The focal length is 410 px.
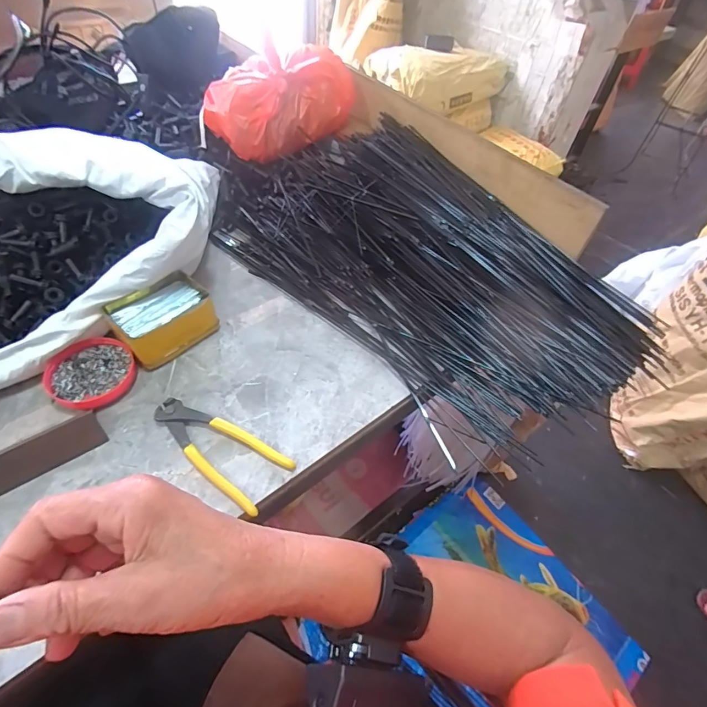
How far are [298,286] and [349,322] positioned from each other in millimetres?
97

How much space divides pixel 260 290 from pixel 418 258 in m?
0.23

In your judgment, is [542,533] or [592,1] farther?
[592,1]

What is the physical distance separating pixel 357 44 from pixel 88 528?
2.42m

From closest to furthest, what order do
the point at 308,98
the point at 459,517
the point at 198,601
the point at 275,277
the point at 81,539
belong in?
1. the point at 198,601
2. the point at 81,539
3. the point at 275,277
4. the point at 308,98
5. the point at 459,517

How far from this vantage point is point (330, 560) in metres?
0.23

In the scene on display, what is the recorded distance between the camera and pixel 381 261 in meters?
0.61

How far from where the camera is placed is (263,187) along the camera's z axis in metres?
0.73

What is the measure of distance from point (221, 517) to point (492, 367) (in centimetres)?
41.2

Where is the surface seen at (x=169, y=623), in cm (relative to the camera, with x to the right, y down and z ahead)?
(-8.4, 12.3, 19.0)

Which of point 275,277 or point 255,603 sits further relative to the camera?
point 275,277

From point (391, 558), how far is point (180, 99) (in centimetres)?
92.2

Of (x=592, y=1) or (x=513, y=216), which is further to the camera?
(x=592, y=1)

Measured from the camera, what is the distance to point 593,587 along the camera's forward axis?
115.5 cm

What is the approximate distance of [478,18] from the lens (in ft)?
6.58

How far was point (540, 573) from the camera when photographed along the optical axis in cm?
112.8

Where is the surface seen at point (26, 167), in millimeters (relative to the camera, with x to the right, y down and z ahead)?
(-383, -217, 485)

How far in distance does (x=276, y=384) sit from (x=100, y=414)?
0.20 meters

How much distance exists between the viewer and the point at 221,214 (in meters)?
0.69

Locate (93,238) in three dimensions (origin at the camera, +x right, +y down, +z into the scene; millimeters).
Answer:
(-332, -147, 530)

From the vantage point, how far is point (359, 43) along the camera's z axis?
2.02 metres

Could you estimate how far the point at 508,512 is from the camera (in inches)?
47.68

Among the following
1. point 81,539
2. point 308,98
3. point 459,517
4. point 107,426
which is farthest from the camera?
point 459,517
